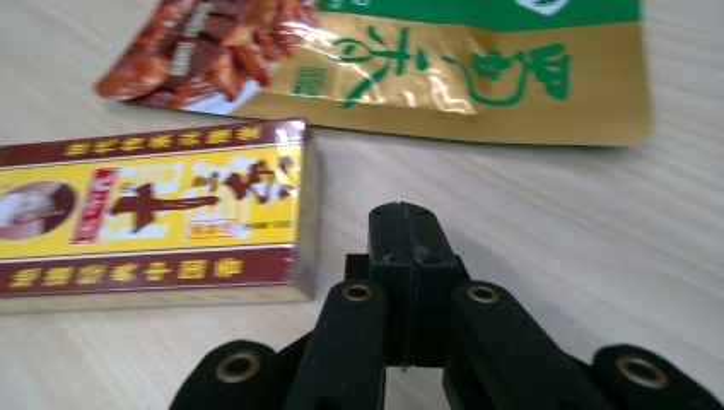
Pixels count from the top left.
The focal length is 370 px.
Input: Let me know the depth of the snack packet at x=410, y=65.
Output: Maybe 15.4 cm.
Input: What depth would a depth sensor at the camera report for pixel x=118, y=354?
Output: Estimated at 12.4 cm.
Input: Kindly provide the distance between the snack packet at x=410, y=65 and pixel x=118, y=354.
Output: Approximately 15.3 cm.
